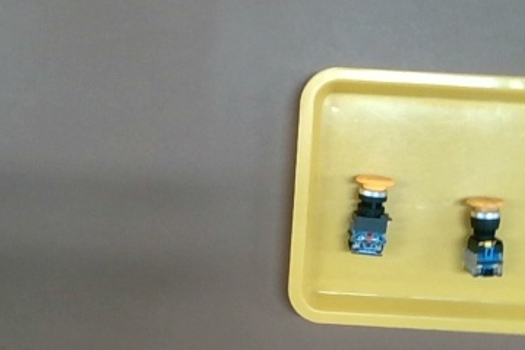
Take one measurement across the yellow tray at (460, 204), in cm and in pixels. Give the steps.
Actual span ≈ 26.2 cm
Endpoints: (454, 330), (468, 77)
Span in the image = √((468 − 454)² + (330 − 77)²) = 253 px
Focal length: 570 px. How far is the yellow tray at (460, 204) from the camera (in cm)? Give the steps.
Distance from the camera = focal length × actual span ÷ span in the image = 570 × 26.2 ÷ 253 = 59.0 cm
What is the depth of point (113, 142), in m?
0.597
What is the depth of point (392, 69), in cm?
57.7
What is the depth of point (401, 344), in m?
0.629
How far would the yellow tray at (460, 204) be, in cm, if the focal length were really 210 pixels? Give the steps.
Distance from the camera = focal length × actual span ÷ span in the image = 210 × 26.2 ÷ 253 = 21.7 cm
